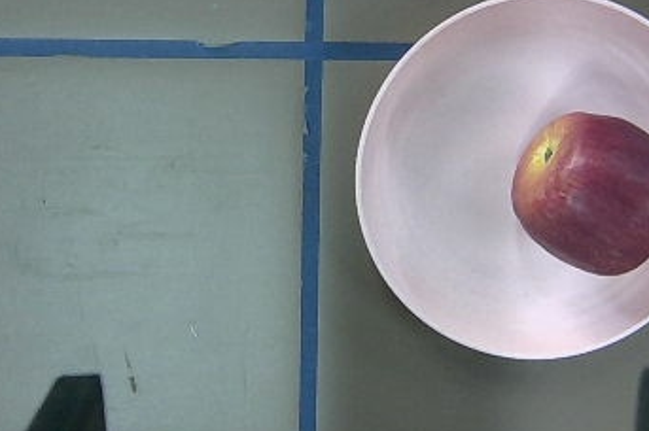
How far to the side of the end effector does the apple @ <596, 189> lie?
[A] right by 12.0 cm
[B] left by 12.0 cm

[A] right by 12.0 cm

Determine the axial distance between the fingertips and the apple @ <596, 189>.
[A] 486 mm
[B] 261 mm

[B] 261 mm

